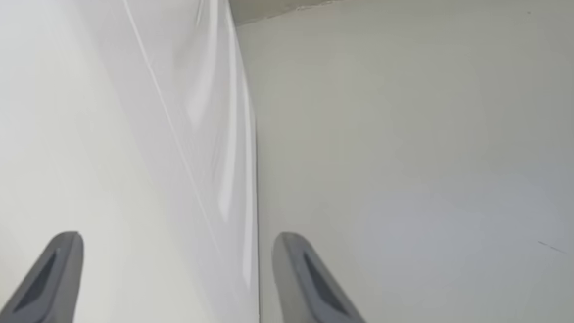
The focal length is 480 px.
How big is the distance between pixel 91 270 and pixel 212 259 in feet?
0.23

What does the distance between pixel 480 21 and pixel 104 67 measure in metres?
0.66

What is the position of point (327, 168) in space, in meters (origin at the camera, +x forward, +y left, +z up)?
(0.567, -0.043, -0.008)

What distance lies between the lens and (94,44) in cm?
15.2

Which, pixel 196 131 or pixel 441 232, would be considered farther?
pixel 441 232

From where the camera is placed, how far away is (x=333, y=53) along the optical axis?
72.3 centimetres

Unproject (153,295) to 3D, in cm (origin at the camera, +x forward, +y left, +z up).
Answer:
(24.9, 7.0, -7.2)

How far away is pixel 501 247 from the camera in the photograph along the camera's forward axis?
469mm

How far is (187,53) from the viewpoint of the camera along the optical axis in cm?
28.6

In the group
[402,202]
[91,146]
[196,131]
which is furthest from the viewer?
[402,202]

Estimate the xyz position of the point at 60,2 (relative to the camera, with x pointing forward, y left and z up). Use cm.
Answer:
(13.7, 6.9, 5.0)

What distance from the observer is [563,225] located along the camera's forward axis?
1.566 ft

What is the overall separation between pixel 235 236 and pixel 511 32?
49.6 cm

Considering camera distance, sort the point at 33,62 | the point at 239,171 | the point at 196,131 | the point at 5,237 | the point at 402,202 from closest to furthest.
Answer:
the point at 33,62 < the point at 5,237 < the point at 196,131 < the point at 239,171 < the point at 402,202

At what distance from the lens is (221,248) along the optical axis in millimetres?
310

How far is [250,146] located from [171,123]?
1.032 feet

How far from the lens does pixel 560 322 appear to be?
1.361 ft

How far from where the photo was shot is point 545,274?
44.5 cm

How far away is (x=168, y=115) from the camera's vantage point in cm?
22.8

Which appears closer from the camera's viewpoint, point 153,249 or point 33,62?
point 33,62

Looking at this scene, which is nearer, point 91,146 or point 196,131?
point 91,146

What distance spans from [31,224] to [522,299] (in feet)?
1.26

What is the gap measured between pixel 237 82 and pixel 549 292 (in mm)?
325
